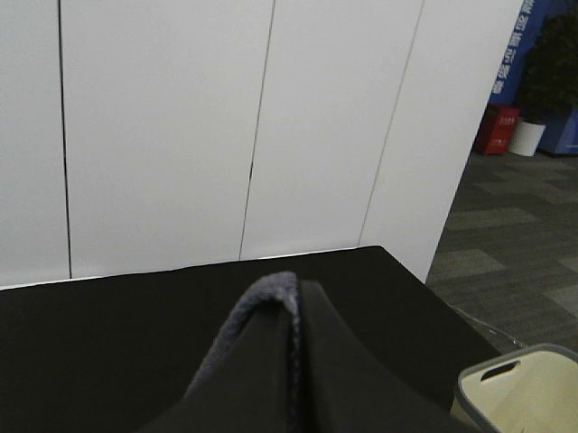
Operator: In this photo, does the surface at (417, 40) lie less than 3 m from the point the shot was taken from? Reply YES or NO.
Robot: YES.
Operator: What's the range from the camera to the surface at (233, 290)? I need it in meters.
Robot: 1.054
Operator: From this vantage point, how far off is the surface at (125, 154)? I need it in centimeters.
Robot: 93.9
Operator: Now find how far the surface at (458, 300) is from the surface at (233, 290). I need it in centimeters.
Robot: 170.7
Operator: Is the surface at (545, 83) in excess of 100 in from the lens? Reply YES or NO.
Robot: YES.
